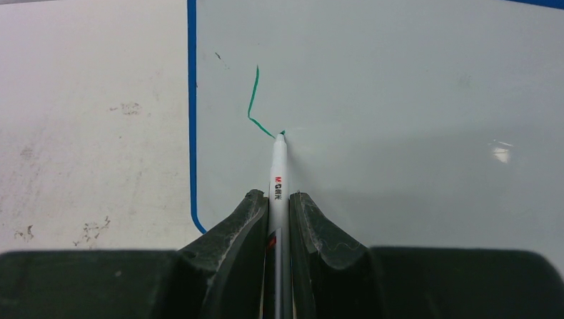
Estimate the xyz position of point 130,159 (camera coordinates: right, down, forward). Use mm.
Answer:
(-161, 0, 329)

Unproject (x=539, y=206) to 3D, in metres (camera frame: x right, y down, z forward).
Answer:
(0.131, 0.024, 0.154)

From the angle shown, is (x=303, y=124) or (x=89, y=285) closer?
(x=89, y=285)

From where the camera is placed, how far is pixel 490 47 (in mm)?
131

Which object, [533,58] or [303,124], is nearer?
[533,58]

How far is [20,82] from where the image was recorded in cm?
39.7

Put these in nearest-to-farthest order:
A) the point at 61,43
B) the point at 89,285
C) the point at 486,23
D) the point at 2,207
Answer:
the point at 89,285 → the point at 486,23 → the point at 2,207 → the point at 61,43

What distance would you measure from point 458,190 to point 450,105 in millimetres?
48

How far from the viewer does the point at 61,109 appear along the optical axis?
0.370 meters

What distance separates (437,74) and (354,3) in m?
0.051

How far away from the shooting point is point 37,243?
0.976 ft

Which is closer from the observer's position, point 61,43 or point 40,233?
point 40,233

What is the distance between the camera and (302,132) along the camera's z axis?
7.21 inches

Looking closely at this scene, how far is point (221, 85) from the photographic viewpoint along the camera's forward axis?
19.1cm

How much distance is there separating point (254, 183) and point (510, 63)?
0.155 m

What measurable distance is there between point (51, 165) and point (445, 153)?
37.9cm

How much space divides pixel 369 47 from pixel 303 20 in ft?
0.117

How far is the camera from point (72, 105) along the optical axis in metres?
0.371

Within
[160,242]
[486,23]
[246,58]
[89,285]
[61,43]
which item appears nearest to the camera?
[89,285]

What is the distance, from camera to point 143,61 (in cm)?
39.1

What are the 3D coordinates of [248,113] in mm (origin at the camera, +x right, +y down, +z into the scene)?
(-21, -29, 192)

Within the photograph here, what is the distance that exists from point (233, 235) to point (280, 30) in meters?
0.116

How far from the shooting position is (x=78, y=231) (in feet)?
0.980
